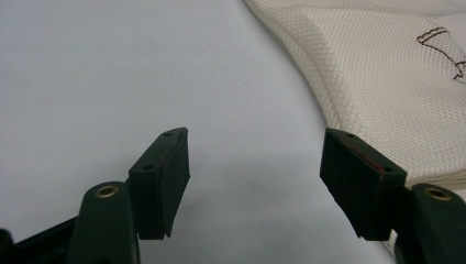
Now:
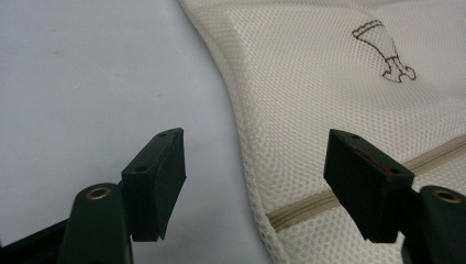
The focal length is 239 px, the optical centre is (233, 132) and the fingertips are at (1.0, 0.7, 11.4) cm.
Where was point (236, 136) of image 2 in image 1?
[322, 122]
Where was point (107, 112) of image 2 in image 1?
[200, 93]
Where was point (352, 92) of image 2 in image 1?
[427, 91]
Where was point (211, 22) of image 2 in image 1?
[290, 20]
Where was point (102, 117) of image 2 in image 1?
[197, 96]
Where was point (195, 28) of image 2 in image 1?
[266, 26]
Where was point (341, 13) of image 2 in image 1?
[406, 20]
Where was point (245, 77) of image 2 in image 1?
[335, 72]
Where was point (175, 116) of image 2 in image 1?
[261, 100]
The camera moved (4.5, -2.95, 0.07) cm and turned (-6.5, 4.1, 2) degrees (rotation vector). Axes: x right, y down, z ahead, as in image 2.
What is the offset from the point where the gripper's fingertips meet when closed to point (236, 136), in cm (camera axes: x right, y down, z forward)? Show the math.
In image 1: (322, 122)
Lens distortion: small
With the camera's turn undone = (322, 122) rotated by (6.5, -4.1, -2) degrees = (303, 92)
Disparity in x = 303 − 236 = 67 px
Pixels from centre = 303 − 233 = 70 px
Depth = (focal length × move right − pixels from centre × move ahead) ÷ disparity = (239 × 4.5 − 70 × 0.07) ÷ 67 = (1075.5 − 4.9) ÷ 67 = 1070.6 ÷ 67 = 16.0 cm
Right of the camera = (x − centre x) × depth ÷ focal length = (236 − 233) × 16.0 ÷ 239 = 0.2 cm
Down from the camera = (y − centre y) × depth ÷ focal length = (136 − 132) × 16.0 ÷ 239 = 0.3 cm
From the fingertips = (right, down, depth) − fingertips = (0.2, 0.3, 16.0) − (1.0, 0.7, 11.4) = (-0.8, -0.4, 4.6) cm
If I closed now, would that point be between the fingertips? no
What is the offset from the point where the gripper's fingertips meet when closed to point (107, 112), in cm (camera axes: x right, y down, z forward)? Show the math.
In image 1: (200, 93)
Lens distortion: small
With the camera's turn undone = (200, 93) rotated by (6.5, -4.1, -2) degrees = (179, 65)
Disparity in x = 179 − 107 = 72 px
Pixels from centre = 179 − 233 = -54 px
Depth = (focal length × move right − pixels from centre × move ahead) ÷ disparity = (239 × 4.5 − (-54) × 0.07) ÷ 72 = (1075.5 − (-3.78)) ÷ 72 = 1079.28 ÷ 72 = 15.0 cm
Right of the camera = (x − centre x) × depth ÷ focal length = (107 − 233) × 15.0 ÷ 239 = -7.9 cm
Down from the camera = (y − centre y) × depth ÷ focal length = (112 − 132) × 15.0 ÷ 239 = -1.3 cm
From the fingertips = (right, down, depth) − fingertips = (-7.9, -1.3, 15.0) − (1.0, 0.7, 11.4) = (-8.9, -2.0, 3.6) cm
If I closed now, would that point be between the fingertips? no
